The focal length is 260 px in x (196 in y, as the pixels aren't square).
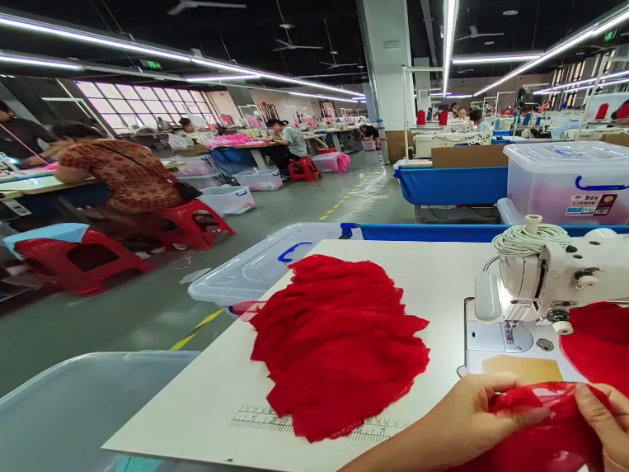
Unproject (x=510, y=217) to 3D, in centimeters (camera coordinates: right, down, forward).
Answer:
(81.4, -11.4, 93.2)

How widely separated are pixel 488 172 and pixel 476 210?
0.581m

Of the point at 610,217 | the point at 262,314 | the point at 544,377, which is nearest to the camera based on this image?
the point at 544,377

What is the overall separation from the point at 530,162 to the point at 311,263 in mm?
821

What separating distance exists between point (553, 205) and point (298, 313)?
856mm

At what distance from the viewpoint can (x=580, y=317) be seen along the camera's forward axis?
0.922 ft

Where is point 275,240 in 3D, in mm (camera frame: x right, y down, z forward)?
(-138, 21, 1193)

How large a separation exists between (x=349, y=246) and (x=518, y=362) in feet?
1.642

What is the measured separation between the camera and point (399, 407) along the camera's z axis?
0.291 metres

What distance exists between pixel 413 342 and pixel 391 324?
0.145 feet

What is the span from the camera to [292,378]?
1.160ft

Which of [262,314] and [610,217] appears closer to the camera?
[262,314]

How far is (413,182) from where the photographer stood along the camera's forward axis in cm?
164.5

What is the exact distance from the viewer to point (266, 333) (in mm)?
427

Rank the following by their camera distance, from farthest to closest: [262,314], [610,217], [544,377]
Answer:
[610,217] > [262,314] > [544,377]

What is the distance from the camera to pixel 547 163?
64.3 centimetres

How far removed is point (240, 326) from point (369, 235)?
20.68 inches

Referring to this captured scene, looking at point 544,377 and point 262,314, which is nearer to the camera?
point 544,377

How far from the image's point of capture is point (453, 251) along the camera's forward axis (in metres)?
0.559

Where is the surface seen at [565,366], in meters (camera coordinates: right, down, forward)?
(0.312, 0.232, 0.247)

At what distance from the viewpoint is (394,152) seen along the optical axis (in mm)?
6490

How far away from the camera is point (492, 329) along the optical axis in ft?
1.120
